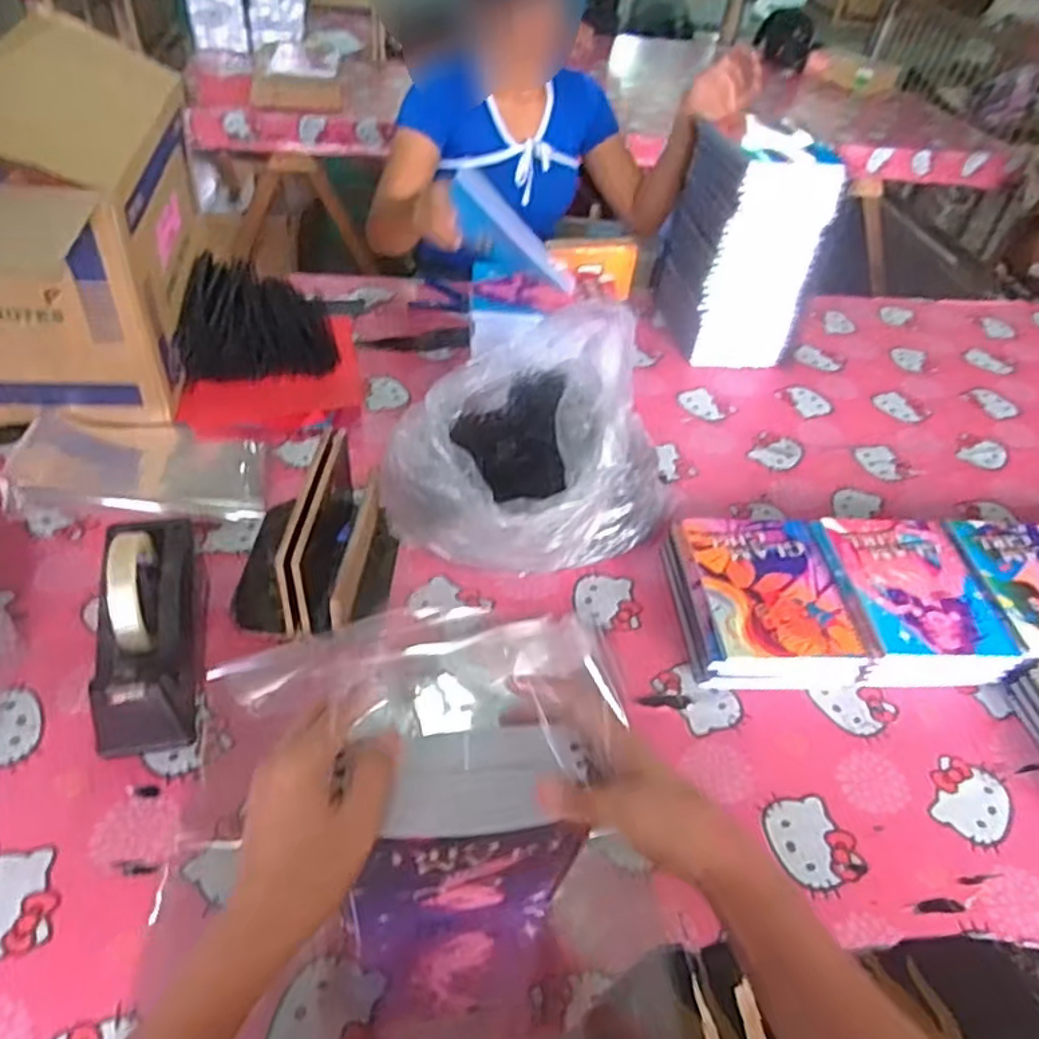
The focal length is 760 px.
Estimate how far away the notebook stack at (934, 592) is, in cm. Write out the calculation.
Endpoints: (818, 521), (1023, 659)
Actual size ≈ 27.2 cm
Size in the image = √((1023 - 818)² + (659 - 521)²) = 247 px
Depth = focal length · actual size / size in the image = 760 · 27.2 / 247 = 83.7 cm
